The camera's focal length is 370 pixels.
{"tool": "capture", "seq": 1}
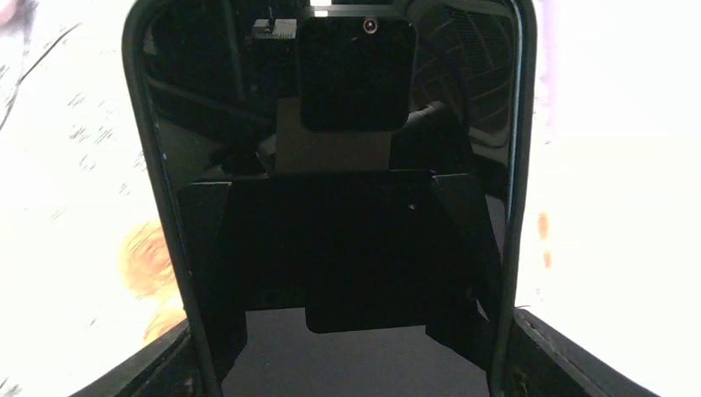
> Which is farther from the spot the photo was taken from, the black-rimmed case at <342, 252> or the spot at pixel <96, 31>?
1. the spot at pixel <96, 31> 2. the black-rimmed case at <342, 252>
1
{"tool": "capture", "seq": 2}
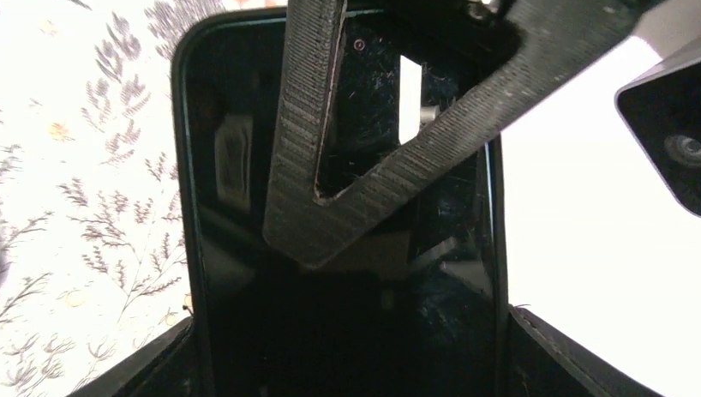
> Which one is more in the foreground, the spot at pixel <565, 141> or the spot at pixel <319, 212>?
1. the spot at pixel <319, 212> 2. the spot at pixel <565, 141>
1
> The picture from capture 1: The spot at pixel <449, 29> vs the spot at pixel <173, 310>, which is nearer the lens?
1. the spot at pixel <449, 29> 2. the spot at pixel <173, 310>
1
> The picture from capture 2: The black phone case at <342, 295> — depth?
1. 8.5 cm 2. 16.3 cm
1
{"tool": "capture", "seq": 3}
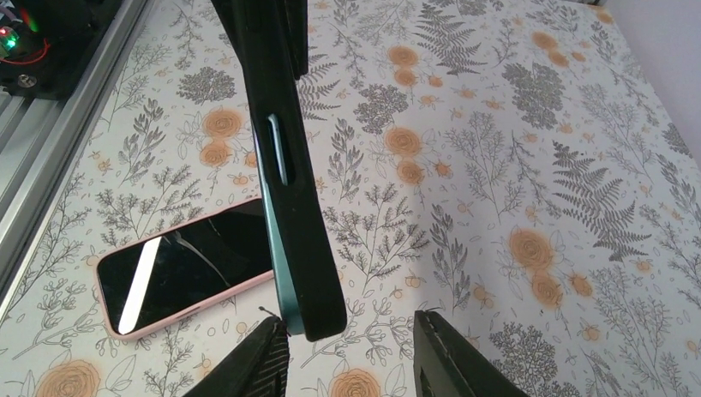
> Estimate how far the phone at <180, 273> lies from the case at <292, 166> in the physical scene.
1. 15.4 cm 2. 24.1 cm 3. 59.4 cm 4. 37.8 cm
2
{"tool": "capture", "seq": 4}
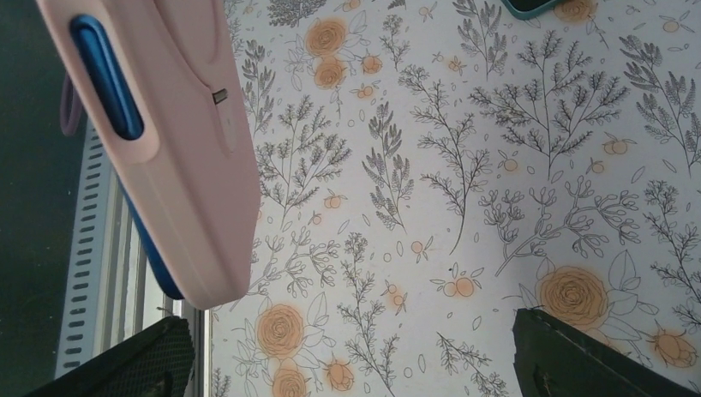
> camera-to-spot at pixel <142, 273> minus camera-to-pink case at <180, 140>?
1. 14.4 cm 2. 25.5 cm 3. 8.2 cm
2
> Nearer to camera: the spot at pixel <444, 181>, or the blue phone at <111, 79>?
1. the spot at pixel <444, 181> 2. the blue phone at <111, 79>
2
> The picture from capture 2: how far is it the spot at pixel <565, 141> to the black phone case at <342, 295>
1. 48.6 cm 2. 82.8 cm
1
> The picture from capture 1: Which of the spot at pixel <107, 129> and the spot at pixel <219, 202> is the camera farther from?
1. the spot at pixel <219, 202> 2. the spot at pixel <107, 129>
2
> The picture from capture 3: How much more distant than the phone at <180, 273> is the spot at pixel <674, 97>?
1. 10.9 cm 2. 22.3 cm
2
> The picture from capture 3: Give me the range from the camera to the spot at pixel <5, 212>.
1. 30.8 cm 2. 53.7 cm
1
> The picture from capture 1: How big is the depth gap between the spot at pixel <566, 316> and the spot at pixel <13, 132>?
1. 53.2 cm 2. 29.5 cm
2
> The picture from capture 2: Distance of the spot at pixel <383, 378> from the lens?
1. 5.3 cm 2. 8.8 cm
2
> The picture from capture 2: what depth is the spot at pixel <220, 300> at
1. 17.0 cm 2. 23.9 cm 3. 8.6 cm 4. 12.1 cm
3
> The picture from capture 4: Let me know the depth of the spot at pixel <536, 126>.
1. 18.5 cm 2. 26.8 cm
2
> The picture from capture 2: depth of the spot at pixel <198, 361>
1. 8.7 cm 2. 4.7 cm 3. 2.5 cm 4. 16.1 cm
1
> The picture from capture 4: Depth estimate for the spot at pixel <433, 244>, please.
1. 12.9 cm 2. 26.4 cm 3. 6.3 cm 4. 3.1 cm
2
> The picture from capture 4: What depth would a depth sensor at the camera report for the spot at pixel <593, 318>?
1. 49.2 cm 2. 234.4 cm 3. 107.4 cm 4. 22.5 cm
4
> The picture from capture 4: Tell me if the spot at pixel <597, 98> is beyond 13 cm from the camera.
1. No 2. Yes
2
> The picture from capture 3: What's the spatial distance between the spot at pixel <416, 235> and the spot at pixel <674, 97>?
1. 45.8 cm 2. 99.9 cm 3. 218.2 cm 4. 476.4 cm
1
